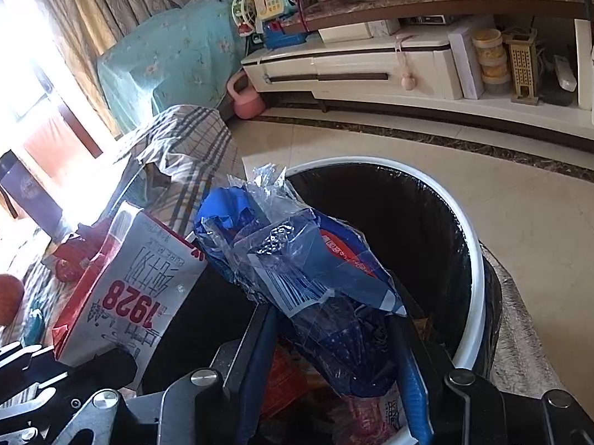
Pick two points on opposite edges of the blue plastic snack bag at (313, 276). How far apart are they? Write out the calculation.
Physical size ≈ 3.8 cm
Edge pixels: (280, 309), (359, 233)
Apparent size = √((359 - 280)² + (309 - 233)²) = 110 px
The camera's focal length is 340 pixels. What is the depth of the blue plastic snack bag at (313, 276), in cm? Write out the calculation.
Depth = focal length × physical size / apparent size = 340 × 3.8 / 110 = 11.7 cm
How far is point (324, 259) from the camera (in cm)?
10.9
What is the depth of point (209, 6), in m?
1.527
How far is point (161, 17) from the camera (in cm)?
175.7
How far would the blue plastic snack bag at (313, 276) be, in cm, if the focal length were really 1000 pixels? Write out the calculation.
Depth = focal length × physical size / apparent size = 1000 × 3.8 / 110 = 34.5 cm
